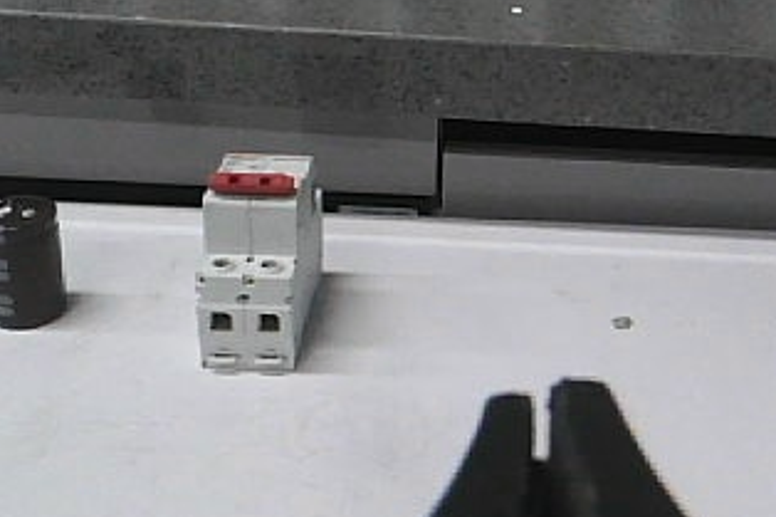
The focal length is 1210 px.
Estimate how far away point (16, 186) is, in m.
0.59
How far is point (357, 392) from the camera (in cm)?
46.1
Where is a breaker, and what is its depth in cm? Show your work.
Location: (258, 265)
Opposite edges: (259, 154), (259, 369)
Span in pixels = 369 − 154 = 215 px
Physical span ≈ 8.4 cm
Distance = focal length × physical span ÷ span in pixels = 1210 × 8.4 ÷ 215 = 47.3 cm
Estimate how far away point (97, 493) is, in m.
0.40
